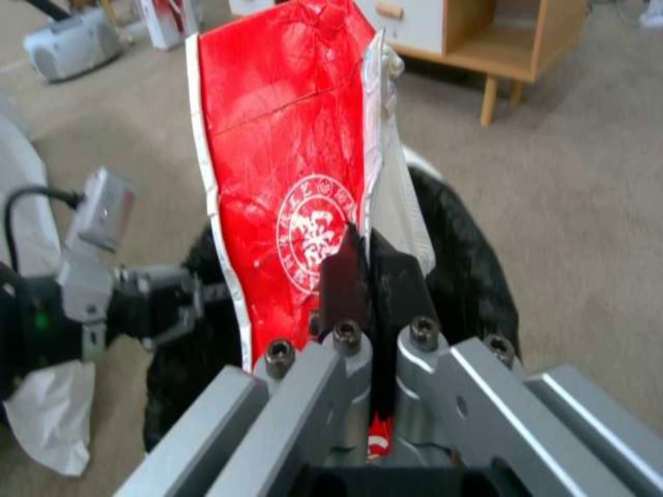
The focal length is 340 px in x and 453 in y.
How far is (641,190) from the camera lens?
83.0cm

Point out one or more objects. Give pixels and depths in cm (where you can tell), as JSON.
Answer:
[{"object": "packet", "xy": [276, 138], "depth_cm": 15.0}, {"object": "bag", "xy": [469, 277]}]

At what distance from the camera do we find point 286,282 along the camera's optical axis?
150mm

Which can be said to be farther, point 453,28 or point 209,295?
point 453,28

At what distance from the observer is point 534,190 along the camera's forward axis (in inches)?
35.36

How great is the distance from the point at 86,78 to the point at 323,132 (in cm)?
281.8

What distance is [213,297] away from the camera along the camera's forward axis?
0.352 metres

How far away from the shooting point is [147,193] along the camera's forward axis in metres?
1.205

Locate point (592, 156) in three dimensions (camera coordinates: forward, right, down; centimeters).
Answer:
(94.2, 72.9, -18.8)

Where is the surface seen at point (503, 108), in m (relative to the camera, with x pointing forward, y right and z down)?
(1.177, 0.597, -0.361)

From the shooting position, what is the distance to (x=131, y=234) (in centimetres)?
105.7

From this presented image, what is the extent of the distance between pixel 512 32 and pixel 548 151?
369 mm

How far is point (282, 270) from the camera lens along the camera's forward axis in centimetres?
15.0

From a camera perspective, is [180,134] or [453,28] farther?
[180,134]

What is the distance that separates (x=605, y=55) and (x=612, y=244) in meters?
0.886

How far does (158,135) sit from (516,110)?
1.451 m

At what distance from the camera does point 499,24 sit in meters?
1.199

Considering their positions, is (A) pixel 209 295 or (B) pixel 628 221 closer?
(A) pixel 209 295
